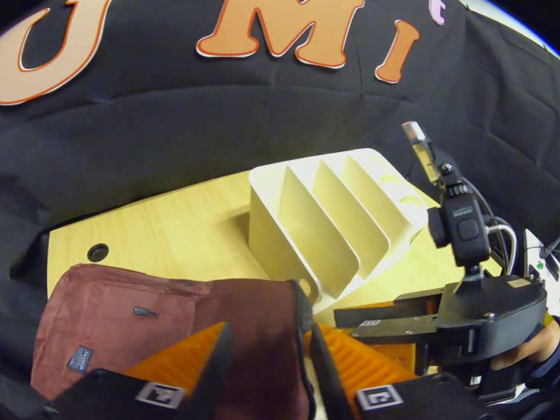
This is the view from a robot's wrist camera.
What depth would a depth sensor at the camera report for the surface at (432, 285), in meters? 0.488
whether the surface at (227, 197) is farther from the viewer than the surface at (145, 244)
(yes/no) Yes.
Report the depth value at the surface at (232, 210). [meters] 0.605
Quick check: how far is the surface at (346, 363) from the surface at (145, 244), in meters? 0.518
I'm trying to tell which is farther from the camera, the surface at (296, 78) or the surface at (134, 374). surface at (296, 78)
